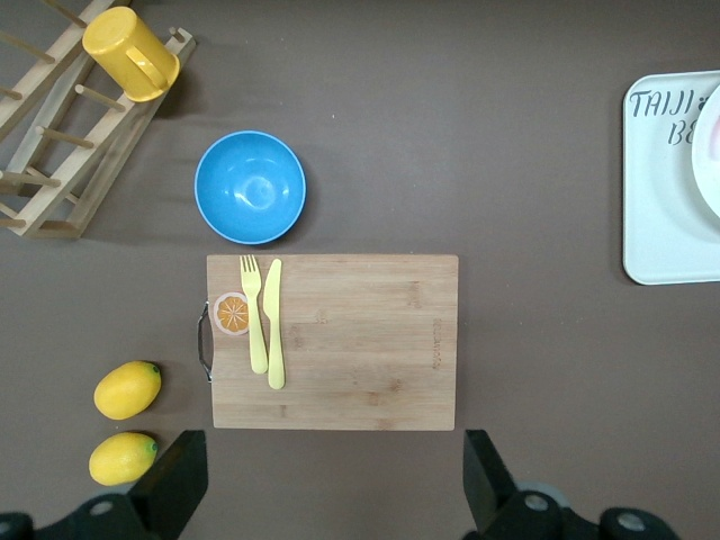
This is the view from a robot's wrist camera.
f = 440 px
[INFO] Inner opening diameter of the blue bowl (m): 0.124
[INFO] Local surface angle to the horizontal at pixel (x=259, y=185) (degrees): 5
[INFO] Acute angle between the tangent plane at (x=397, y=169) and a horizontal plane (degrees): 0
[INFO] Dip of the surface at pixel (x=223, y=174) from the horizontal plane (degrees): 39
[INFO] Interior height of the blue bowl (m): 0.037
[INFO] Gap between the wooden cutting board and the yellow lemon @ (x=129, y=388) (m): 0.063
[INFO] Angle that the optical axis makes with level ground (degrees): 85
